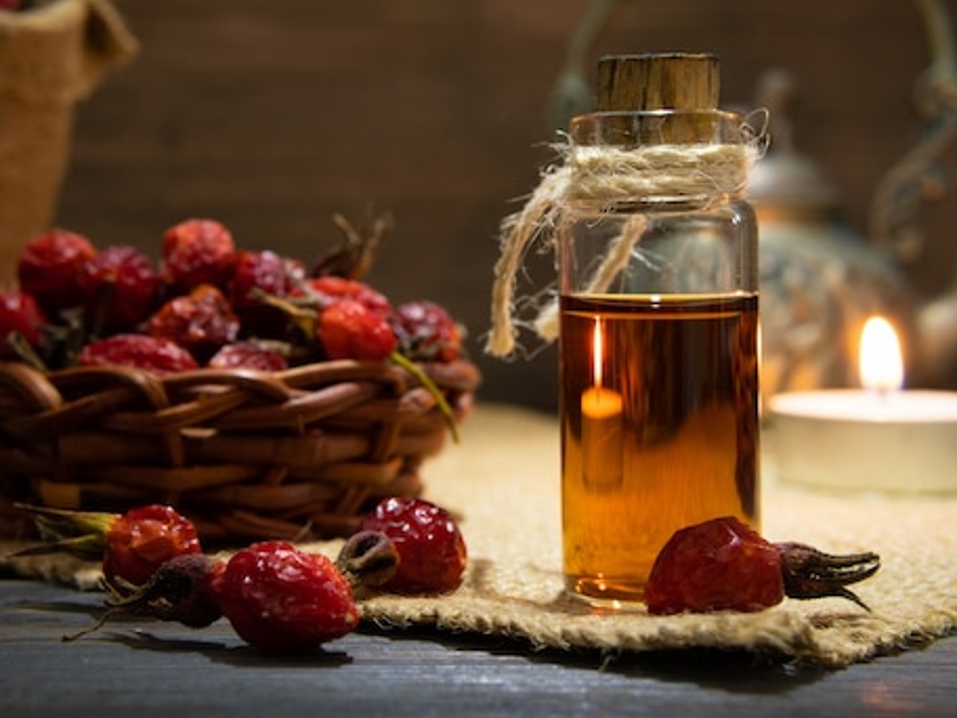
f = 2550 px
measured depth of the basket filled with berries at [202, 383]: 36.4 cm
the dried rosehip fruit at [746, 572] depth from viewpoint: 32.0 cm
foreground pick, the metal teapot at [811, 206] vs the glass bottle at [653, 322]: The glass bottle
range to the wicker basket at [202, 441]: 36.6 cm
